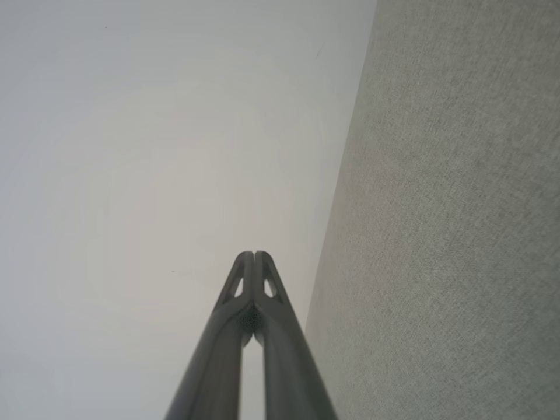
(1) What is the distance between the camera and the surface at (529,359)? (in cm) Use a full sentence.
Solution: The estimated depth of the surface at (529,359) from the camera is 12.3 cm.
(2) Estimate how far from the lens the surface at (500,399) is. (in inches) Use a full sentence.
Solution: The surface at (500,399) is at a depth of 5.3 in.
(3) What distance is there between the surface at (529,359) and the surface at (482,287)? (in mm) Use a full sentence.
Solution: Taking depth into account, the surface at (529,359) and the surface at (482,287) are 35 mm apart.
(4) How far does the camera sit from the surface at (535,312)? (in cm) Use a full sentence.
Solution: Relative to the camera, the surface at (535,312) sits at a depth of 12.2 cm.
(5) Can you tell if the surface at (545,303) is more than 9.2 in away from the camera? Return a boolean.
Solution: False
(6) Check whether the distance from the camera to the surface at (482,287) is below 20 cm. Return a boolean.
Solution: True
